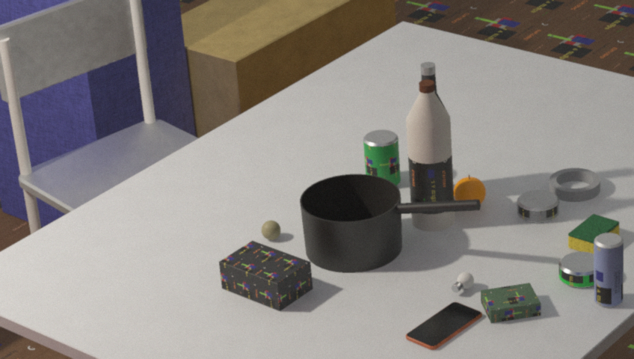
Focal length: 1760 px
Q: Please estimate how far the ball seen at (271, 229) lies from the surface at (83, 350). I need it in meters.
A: 0.50 metres.
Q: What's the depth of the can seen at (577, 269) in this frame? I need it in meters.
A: 3.33 metres.
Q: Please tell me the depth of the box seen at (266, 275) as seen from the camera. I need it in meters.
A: 3.34 metres.
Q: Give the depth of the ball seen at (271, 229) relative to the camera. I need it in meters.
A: 3.56 metres.
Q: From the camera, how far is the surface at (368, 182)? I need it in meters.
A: 3.57 metres.
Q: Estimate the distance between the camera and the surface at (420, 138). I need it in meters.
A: 3.48 metres.
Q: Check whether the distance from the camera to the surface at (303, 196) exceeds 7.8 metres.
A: No.
